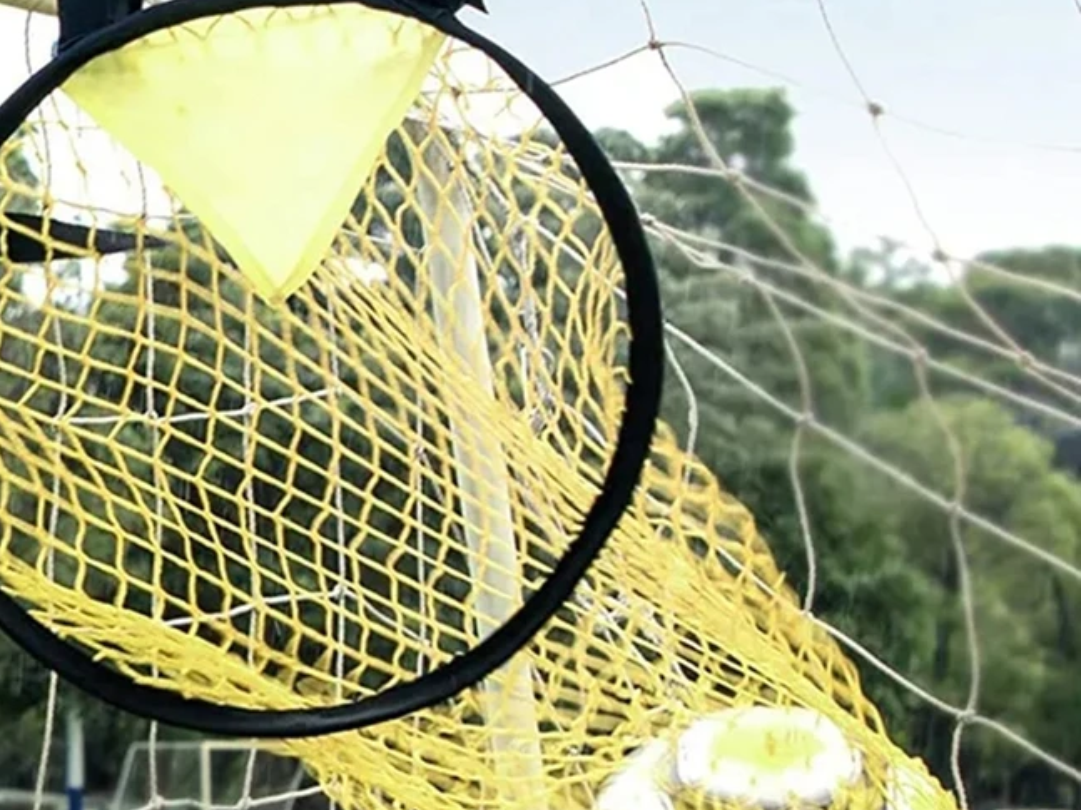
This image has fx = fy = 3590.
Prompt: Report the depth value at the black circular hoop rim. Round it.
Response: roughly 1.9 m

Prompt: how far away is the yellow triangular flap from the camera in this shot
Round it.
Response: roughly 1.9 m

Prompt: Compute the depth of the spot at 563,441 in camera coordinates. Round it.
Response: roughly 2.2 m

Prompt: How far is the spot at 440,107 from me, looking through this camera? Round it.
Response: roughly 2.1 m

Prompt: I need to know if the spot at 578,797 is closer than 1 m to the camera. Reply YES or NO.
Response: NO

